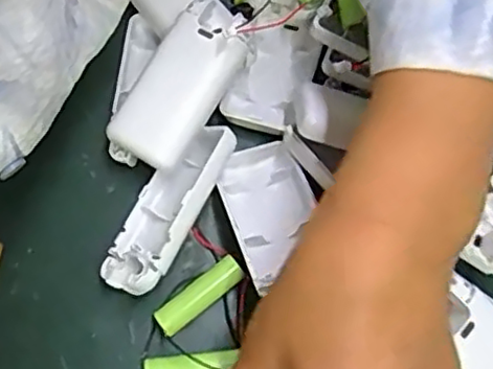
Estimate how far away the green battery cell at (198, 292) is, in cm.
33.9
